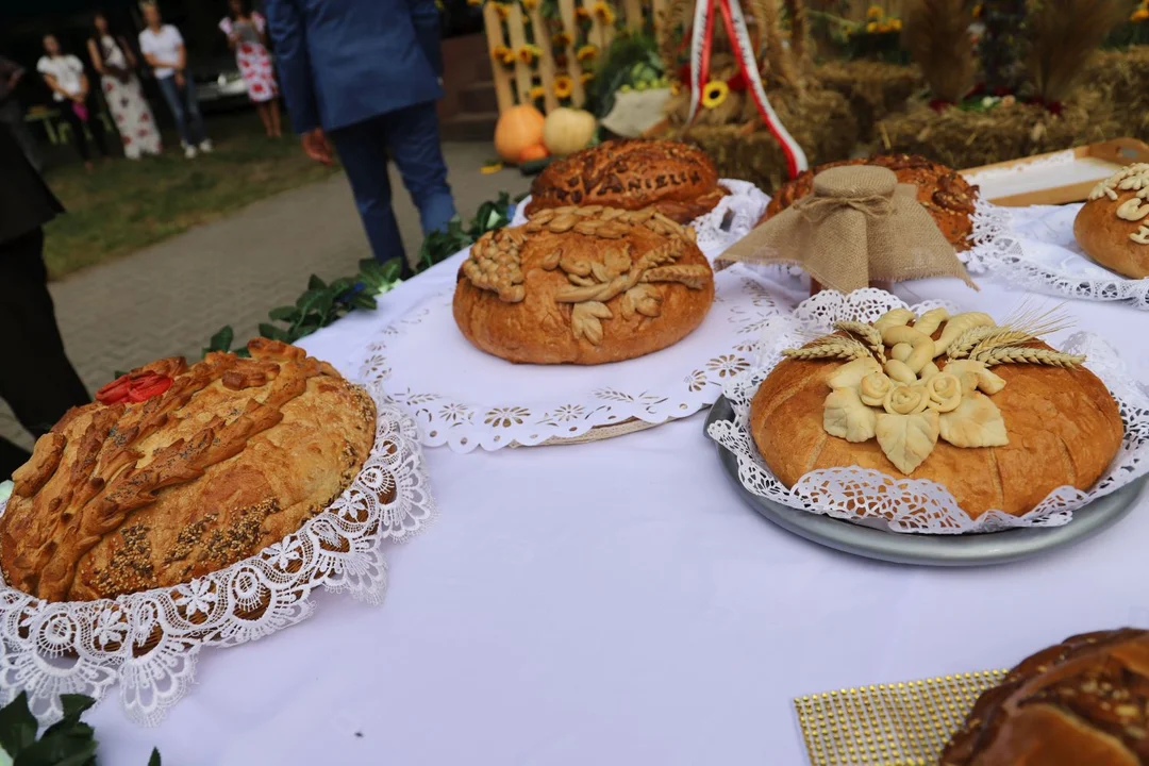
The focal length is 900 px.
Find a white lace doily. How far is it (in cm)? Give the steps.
Position in the image: (560, 393)
Edges: (363, 379), (752, 348)
Span in the image = √((752 - 363)² + (379 - 348)²) = 390 px
Actual span ≈ 39.9 cm
Distance = focal length · actual span / span in the image = 900 · 39.9 / 390 = 92.1 cm
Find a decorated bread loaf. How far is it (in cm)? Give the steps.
Position in the image: (939, 409)
Edges: (758, 395), (1119, 422)
Span in the image = √((1119 - 758)² + (422 - 395)²) = 362 px
Actual span ≈ 26.9 cm
Distance = focal length · actual span / span in the image = 900 · 26.9 / 362 = 66.9 cm
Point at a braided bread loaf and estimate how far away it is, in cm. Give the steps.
Position in the image: (632, 179)
Edges: (531, 184), (717, 179)
Span in the image = √((717 - 531)² + (184 - 179)²) = 186 px
Actual span ≈ 27.5 cm
Distance = focal length · actual span / span in the image = 900 · 27.5 / 186 = 133.1 cm
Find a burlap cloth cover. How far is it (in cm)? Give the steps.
Position in the image: (855, 232)
Edges: (727, 250), (951, 246)
Span in the image = √((951 - 727)² + (250 - 246)²) = 224 px
Actual span ≈ 23.1 cm
Distance = focal length · actual span / span in the image = 900 · 23.1 / 224 = 92.8 cm
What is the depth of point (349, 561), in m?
0.686
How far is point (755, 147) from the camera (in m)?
1.756
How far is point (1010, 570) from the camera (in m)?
0.647
